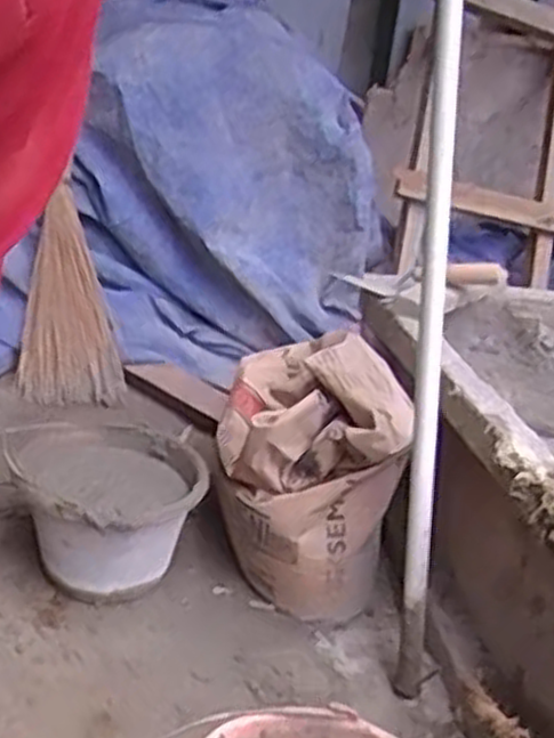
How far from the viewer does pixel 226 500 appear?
1.219m

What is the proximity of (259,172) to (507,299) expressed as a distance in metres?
0.600

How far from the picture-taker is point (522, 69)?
6.478ft

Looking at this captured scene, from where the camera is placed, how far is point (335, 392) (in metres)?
1.098

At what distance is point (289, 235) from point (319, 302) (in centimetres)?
15.3

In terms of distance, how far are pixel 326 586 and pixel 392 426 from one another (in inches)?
9.16

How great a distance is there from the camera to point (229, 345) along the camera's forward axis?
169.0 centimetres

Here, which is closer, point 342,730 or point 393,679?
point 342,730

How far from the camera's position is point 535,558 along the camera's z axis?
0.884 meters

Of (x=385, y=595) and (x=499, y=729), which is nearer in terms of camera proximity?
(x=499, y=729)

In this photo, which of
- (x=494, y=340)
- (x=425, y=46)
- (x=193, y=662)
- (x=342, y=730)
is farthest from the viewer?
(x=425, y=46)

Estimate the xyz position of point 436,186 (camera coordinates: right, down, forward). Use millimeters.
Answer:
(178, -203, 991)

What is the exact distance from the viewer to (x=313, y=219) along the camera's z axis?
177.2 cm

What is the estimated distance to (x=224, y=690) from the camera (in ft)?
3.427

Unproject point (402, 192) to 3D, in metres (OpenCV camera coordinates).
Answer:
(0.260, -0.366, 1.842)

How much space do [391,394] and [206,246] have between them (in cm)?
65.0

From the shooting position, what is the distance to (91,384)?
1.572m

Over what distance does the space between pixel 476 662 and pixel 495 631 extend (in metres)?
0.039

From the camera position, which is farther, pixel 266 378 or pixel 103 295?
pixel 103 295

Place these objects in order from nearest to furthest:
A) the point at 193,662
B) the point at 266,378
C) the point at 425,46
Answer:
1. the point at 193,662
2. the point at 266,378
3. the point at 425,46

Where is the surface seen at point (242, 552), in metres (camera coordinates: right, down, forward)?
(-0.045, 0.243, 1.199)

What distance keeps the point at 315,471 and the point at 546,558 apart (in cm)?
32.6

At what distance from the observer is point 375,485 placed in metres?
1.117
